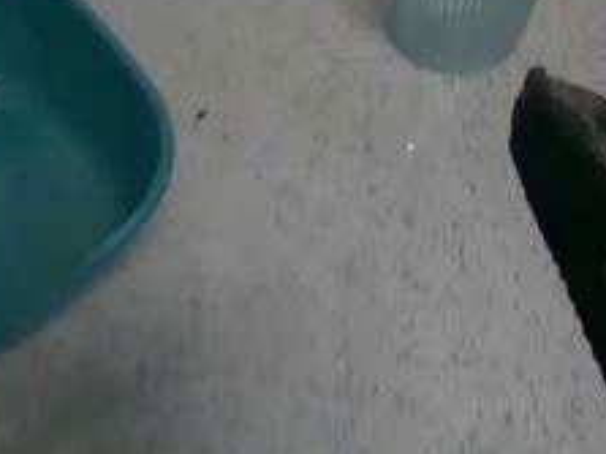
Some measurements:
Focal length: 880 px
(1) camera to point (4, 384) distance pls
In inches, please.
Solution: ~16.1 in
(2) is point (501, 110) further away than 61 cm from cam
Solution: no
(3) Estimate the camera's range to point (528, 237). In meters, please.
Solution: ~0.450 m
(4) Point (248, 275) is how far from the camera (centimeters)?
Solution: ~43.8 cm
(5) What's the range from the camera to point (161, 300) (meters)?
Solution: ~0.430 m
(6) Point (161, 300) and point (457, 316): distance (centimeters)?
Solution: ~13.7 cm
